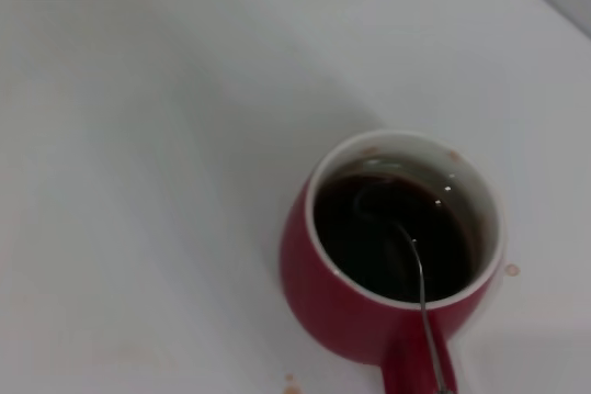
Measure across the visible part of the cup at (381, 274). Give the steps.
Physical size ~ 10.3 cm
Edges: (352, 359), (430, 139)
Size in pixels = sqrt((430 - 352)**2 + (359 - 139)**2) = 233 px
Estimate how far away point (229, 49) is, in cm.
40.3
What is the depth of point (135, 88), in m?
0.382
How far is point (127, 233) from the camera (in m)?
0.339
